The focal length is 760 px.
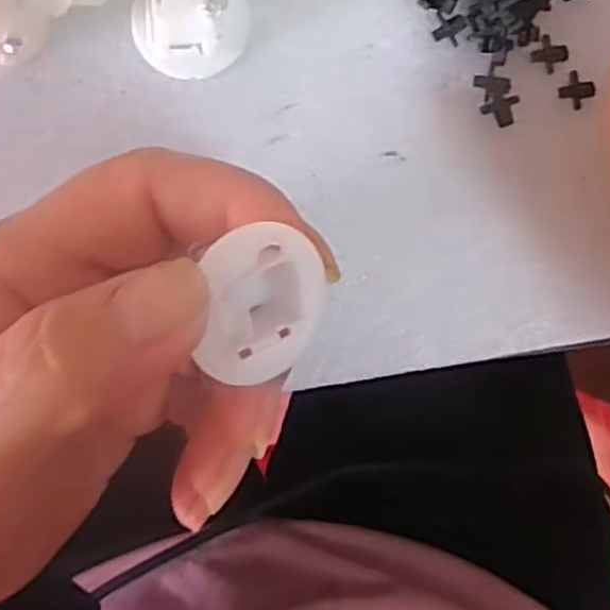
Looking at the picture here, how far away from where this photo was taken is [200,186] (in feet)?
0.512

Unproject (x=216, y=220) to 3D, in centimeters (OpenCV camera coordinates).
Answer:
(-1.8, -1.8, 15.7)

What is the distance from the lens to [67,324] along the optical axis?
0.133 meters

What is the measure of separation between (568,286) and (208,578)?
0.206 m

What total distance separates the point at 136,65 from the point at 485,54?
10.0cm

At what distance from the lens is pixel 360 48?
0.696 feet

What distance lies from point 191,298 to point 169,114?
9.0cm

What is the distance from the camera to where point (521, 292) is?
22.1cm

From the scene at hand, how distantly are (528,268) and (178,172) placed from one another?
113 mm

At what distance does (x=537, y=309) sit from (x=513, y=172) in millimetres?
40

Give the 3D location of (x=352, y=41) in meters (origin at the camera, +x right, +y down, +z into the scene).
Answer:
(0.014, -0.077, 0.212)

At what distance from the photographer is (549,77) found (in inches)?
8.47

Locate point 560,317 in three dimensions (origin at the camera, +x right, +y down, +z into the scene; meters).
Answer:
(0.074, 0.002, 0.221)

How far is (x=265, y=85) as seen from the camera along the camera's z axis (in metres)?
0.209

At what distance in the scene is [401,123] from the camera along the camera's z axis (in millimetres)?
216

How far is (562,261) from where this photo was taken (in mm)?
220

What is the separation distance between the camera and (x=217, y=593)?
33.3 centimetres

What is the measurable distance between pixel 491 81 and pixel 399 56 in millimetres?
27
